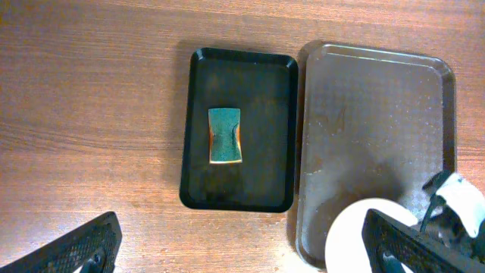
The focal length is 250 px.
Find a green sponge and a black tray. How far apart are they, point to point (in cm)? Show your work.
Green sponge: at (224, 117), depth ≈ 42.4 cm
Black tray: at (246, 80), depth ≈ 46.2 cm
Difference in the image plane ≈ 8.1 cm
Depth difference = 46.2 - 42.4 = 3.8 cm
Total distance = √(difference in the image plane² + depth difference²) = √(8.1² + 3.8²) = 8.9 cm
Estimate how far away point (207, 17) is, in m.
0.472
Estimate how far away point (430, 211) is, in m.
0.360
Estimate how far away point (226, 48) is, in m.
0.468
